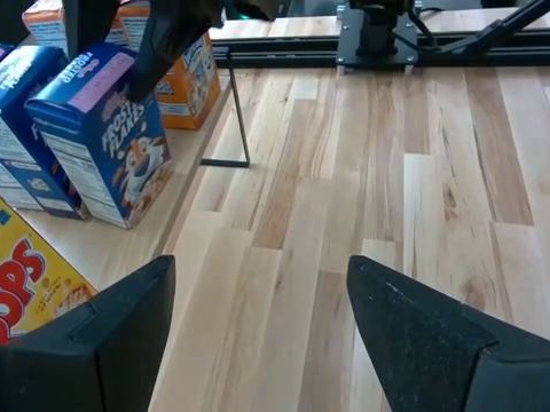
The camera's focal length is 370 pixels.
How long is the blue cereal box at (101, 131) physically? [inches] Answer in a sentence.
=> The real-world length of the blue cereal box at (101, 131) comes to approximately 4.8in.
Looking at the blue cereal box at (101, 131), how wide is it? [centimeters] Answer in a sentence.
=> Edge to edge, the blue cereal box at (101, 131) spans 8.0cm.
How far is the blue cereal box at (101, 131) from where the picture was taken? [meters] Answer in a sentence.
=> In camera coordinates, the blue cereal box at (101, 131) has a depth of 0.240m.
